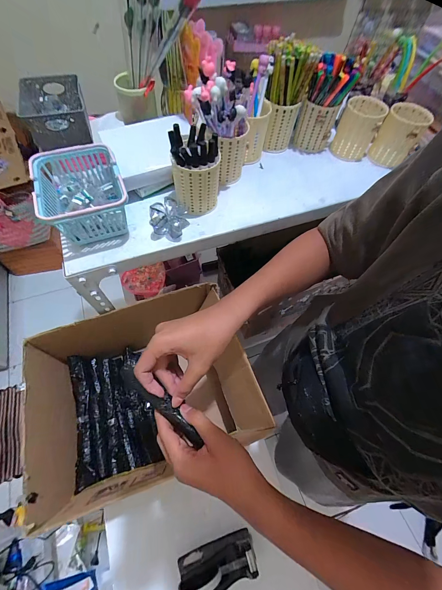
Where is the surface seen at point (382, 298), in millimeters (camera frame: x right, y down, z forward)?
(224, 4, 352)

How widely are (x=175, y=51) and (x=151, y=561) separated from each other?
0.994 metres

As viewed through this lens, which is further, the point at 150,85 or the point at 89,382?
the point at 89,382

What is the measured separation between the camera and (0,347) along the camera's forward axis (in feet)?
4.210

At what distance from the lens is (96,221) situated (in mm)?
410

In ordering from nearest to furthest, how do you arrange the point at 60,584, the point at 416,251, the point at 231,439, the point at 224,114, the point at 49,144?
1. the point at 416,251
2. the point at 231,439
3. the point at 224,114
4. the point at 49,144
5. the point at 60,584

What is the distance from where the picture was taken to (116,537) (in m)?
0.553

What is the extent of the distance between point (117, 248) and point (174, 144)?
20.0cm

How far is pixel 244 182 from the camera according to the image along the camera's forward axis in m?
0.551

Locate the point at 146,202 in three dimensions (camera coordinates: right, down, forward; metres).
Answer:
(-0.148, -0.183, 0.503)

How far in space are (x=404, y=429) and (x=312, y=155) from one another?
22.95 inches

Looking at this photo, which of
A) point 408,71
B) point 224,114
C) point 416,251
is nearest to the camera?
point 416,251

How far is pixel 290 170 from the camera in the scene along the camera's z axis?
586 millimetres

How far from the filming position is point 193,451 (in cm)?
31.0

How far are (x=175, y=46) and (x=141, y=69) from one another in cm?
12.7

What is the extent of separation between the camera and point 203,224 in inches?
19.06

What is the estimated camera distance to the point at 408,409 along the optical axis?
298mm

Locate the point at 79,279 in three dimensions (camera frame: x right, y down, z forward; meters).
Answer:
(-0.238, -0.027, 0.431)

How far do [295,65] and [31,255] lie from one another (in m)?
1.543

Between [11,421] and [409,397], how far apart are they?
1619mm

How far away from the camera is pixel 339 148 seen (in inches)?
23.72

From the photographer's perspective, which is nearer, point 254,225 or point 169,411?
point 169,411
